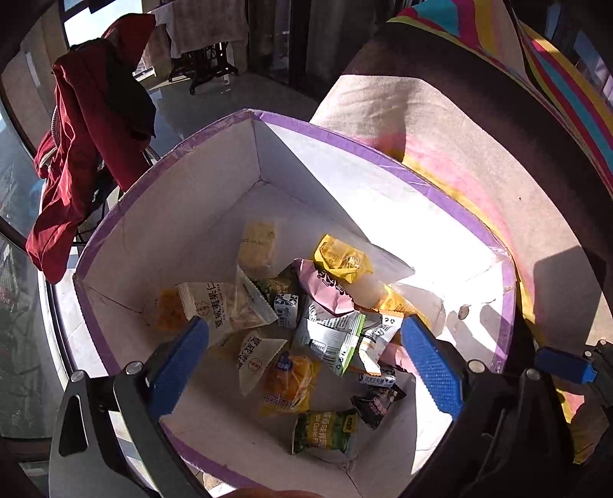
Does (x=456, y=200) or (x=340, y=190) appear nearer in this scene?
(x=456, y=200)

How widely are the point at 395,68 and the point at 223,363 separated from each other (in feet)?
0.936

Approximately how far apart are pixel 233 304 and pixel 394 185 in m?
0.183

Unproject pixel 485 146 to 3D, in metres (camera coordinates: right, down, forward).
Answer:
(0.111, -0.065, 0.104)

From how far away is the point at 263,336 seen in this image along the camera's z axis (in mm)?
211

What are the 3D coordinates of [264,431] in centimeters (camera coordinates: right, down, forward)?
(-3.8, 16.9, 17.3)

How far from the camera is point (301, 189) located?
0.930ft

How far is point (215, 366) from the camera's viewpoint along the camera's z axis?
0.202 meters

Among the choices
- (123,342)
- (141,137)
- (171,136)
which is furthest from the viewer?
(171,136)

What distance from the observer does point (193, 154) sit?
199 millimetres

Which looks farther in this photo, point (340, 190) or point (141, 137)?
point (141, 137)

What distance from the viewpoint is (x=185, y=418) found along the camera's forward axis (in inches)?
4.83

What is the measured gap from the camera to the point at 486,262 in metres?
0.181

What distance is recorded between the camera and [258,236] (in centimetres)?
25.5

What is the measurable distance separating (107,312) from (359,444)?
0.270 m

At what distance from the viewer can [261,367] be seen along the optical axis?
0.183m

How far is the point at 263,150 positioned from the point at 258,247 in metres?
0.117
